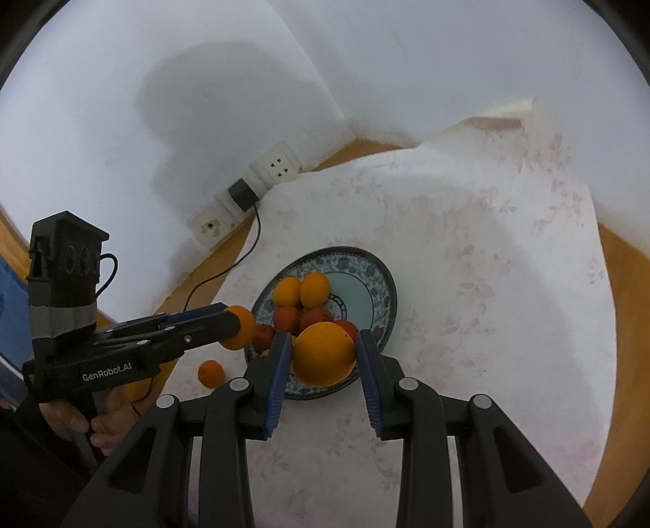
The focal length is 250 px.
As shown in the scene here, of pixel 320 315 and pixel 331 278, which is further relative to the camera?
pixel 331 278

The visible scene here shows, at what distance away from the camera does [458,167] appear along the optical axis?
0.29 m

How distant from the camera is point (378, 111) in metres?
0.38

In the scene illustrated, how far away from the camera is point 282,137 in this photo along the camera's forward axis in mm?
461

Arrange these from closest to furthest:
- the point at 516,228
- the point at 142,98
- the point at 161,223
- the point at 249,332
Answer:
the point at 249,332
the point at 516,228
the point at 142,98
the point at 161,223

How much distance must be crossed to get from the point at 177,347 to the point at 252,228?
348mm

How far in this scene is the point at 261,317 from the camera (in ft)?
0.96

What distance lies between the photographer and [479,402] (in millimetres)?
63

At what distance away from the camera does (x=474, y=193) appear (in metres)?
0.26

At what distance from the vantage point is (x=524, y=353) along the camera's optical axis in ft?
0.46

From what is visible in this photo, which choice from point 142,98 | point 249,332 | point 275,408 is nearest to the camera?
point 275,408

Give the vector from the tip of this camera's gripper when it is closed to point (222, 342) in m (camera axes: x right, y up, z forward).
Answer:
(-0.077, -0.016, 0.041)

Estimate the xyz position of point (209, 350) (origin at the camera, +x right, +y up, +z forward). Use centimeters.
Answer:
(-16.7, -11.3, 32.2)

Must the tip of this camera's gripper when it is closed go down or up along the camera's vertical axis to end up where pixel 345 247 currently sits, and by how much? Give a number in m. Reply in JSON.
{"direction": "up", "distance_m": 0.064}

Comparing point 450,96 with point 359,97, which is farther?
point 359,97

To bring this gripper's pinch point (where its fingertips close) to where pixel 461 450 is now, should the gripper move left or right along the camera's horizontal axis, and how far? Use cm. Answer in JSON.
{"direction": "right", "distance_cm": 4.3}

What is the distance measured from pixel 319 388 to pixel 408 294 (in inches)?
4.72

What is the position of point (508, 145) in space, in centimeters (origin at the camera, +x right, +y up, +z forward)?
(22.0, 15.1, 21.1)

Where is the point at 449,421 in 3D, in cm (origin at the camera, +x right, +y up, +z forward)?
(4.0, -4.8, 6.2)

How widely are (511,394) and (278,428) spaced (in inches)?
8.06

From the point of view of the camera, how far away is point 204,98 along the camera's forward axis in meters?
0.35

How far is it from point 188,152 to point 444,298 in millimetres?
488

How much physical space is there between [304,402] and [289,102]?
0.52m

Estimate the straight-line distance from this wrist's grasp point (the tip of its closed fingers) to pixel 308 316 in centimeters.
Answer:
10.2

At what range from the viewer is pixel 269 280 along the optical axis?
351 millimetres

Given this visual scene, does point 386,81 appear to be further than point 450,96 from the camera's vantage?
Yes

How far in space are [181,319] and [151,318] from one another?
0.04 m
